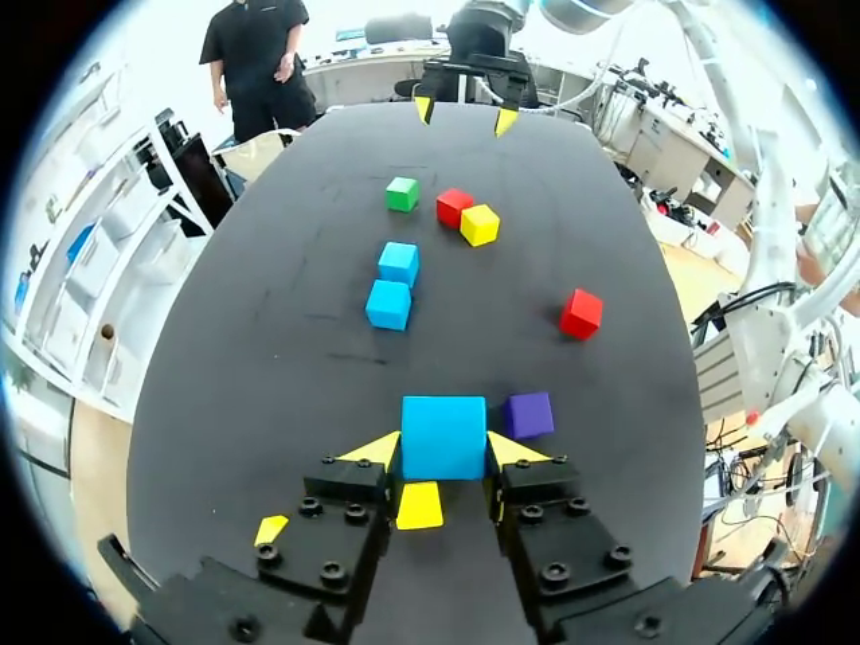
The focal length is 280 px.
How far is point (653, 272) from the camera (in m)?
0.295
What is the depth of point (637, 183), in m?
1.360
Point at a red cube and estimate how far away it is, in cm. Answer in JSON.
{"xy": [583, 309], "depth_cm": 22.8}
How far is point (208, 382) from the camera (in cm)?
21.6
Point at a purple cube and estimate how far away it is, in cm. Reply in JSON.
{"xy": [527, 410], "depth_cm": 18.7}
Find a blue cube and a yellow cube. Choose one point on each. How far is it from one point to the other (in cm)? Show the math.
Blue cube: at (444, 429), depth ≈ 9.7 cm
Yellow cube: at (479, 222), depth ≈ 27.3 cm
Offset across the image ≈ 14.9 cm
Depth offset = 27.3 − 9.7 = 17.6 cm
Total distance = √(offset across the image² + depth offset²) = √(14.9² + 17.6²) = 23.1 cm
